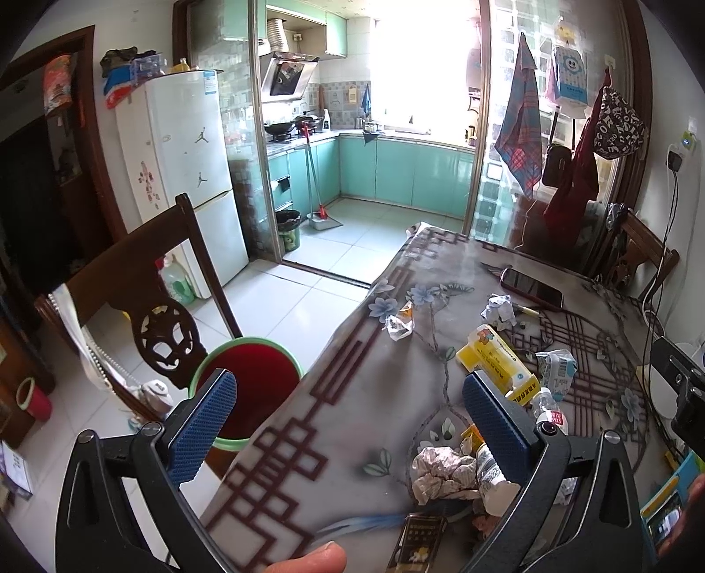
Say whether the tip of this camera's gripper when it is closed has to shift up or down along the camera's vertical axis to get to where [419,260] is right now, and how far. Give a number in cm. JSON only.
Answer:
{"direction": "up", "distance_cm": 10.5}

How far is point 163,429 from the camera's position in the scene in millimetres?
63

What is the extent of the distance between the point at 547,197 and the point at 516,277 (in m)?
0.657

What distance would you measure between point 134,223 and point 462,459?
7.074 feet

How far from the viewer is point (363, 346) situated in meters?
0.433

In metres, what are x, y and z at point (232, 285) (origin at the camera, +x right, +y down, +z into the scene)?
(-0.809, -0.032, 1.775)

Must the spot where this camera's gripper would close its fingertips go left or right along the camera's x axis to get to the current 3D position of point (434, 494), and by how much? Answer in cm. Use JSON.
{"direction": "right", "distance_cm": 9.7}

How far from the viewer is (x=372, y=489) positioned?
0.257 meters

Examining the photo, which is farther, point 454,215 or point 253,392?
point 454,215

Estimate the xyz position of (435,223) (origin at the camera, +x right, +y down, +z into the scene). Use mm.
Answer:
(831, -628, 2422)

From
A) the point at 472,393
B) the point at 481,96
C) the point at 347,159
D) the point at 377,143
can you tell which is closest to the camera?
the point at 472,393

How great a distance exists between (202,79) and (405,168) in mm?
2003

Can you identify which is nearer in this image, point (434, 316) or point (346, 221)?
point (434, 316)

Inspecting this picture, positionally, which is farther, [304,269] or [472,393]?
[304,269]

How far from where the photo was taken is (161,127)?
0.960 metres

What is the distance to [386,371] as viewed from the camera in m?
0.394

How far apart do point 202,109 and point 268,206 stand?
0.808 meters

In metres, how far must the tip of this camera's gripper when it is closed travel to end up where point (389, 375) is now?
0.281

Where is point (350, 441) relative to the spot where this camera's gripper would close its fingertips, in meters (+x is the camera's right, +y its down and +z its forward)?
(0.003, 0.160, 0.179)

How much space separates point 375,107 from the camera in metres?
2.602

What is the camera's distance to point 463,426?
1.027 feet

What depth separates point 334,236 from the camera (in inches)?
88.93

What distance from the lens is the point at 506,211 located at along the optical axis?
3.489 ft

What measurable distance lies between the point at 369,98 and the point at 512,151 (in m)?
2.412

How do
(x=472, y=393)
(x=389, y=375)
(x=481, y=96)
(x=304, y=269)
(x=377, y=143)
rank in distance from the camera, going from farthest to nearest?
(x=377, y=143) > (x=304, y=269) > (x=481, y=96) > (x=389, y=375) > (x=472, y=393)

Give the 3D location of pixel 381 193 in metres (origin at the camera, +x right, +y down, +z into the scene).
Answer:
(0.356, -1.027, 2.751)

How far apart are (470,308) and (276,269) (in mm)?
1601
